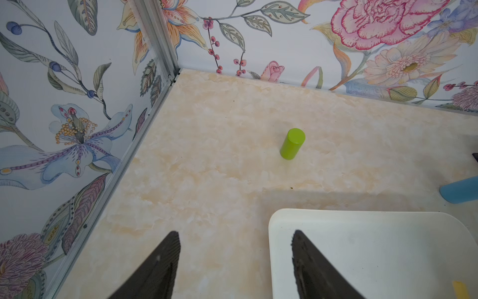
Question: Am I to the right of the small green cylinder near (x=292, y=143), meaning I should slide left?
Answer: no

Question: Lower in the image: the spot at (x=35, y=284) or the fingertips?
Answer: The spot at (x=35, y=284) is lower in the image.

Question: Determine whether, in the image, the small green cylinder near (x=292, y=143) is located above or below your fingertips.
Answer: In the image, the small green cylinder near (x=292, y=143) is above the fingertips.

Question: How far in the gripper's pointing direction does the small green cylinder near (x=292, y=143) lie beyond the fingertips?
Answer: 18.4 centimetres from the fingertips.

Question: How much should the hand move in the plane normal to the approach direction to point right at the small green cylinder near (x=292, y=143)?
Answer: You'd move 9.0 centimetres to the right and 3.2 centimetres down.

